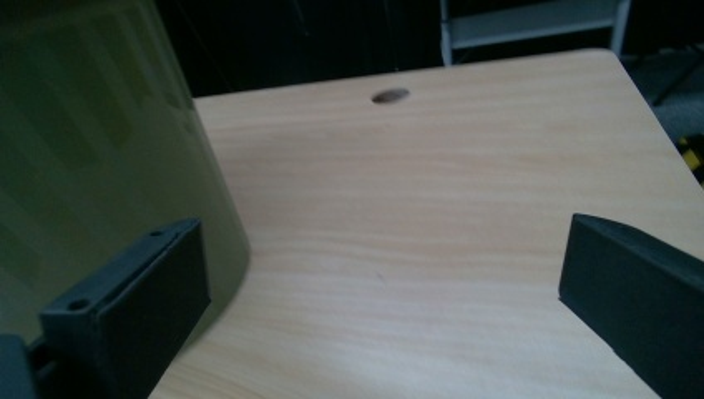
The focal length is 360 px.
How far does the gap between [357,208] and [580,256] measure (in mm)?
206

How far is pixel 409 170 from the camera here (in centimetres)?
31.2

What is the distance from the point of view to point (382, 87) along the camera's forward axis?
1.623 ft

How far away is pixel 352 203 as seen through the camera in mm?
292

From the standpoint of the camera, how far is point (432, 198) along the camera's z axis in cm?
27.4

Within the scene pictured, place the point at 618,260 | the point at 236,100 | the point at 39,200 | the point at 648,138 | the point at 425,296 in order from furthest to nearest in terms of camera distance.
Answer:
the point at 236,100
the point at 648,138
the point at 425,296
the point at 39,200
the point at 618,260

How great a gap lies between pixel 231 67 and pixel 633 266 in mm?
1818

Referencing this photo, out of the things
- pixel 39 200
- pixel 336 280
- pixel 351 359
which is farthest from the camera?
pixel 336 280

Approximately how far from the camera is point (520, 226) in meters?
0.231

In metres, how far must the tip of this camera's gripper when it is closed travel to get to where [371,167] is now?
0.222

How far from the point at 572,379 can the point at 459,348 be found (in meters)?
0.048

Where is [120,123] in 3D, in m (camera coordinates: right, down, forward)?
(-0.101, -0.033, 0.157)

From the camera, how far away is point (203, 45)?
1.547m

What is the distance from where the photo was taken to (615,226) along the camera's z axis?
0.263 ft

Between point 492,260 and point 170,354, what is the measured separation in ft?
0.613

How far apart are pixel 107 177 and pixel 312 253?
0.446 feet

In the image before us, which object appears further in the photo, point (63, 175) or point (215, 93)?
point (215, 93)

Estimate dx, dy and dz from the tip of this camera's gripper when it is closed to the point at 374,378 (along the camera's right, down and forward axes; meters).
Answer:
(0.002, 0.080, 0.061)

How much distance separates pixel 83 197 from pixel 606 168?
1.031ft

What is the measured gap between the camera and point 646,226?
208mm

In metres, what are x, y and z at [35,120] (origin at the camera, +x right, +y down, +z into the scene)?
(-0.118, -0.029, 0.134)

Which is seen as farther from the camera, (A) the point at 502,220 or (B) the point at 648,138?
(B) the point at 648,138

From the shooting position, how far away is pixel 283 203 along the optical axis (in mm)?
316

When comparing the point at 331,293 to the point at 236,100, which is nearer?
the point at 331,293

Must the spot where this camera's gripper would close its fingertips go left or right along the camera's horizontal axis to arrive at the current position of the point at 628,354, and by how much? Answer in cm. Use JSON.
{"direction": "right", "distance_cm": 4.8}

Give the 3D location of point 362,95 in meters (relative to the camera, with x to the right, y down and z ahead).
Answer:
(0.016, -0.140, 0.488)

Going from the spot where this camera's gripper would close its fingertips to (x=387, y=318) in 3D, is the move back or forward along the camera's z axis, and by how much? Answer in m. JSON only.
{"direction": "forward", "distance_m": 0.087}
